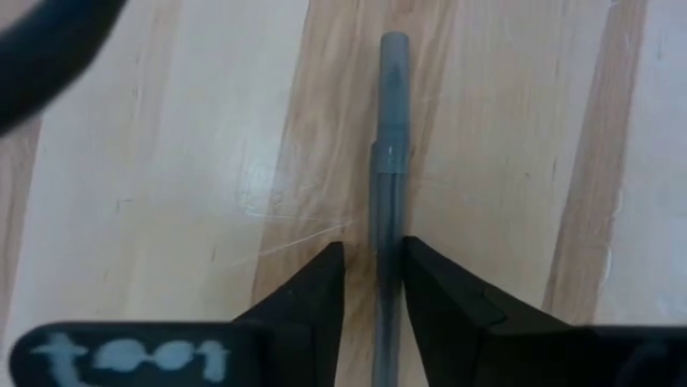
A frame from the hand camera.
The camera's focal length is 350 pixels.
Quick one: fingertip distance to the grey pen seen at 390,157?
3.6 cm.
